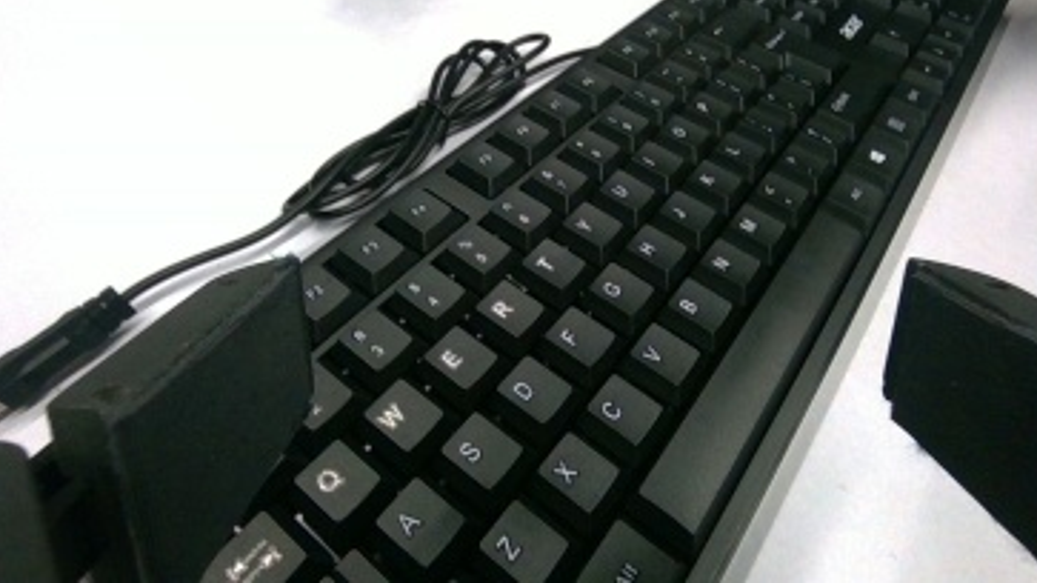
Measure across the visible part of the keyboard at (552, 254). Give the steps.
Real span ≈ 12.9 cm
Edges: (410, 183), (816, 386)
Apparent span = √((816 - 410)² + (386 - 183)²) = 454 px
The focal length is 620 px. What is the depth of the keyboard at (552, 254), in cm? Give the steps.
Distance = focal length × real span / apparent span = 620 × 12.9 / 454 = 17.6 cm
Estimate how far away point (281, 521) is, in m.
0.12
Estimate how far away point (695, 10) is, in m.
0.27
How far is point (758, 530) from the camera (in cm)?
14.6
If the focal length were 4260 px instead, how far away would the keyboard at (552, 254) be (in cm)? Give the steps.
Distance = focal length × real span / apparent span = 4260 × 12.9 / 454 = 121.0 cm
